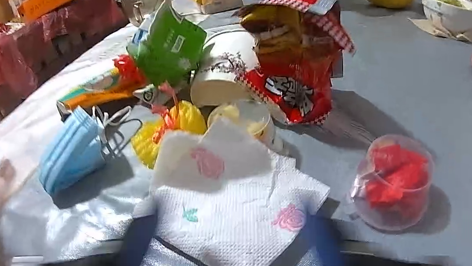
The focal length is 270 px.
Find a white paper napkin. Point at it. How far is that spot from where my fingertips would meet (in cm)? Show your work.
Where the fingertips would meet: pixel (237, 203), depth: about 12.9 cm
White paper napkin: pixel (233, 201), depth: about 15.2 cm
Ahead = object depth - fingertip depth = 15.2 - 12.9 = 2.3 cm
Right of the fingertips: about -0.2 cm
Down from the fingertips: about 0.5 cm
Total distance = sqrt(ahead^2 + right^2 + down^2) = sqrt(2.3^2 + (-0.2)^2 + 0.5^2) = 2.4 cm
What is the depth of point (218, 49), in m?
0.25
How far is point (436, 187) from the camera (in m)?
0.14
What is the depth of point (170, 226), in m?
0.14
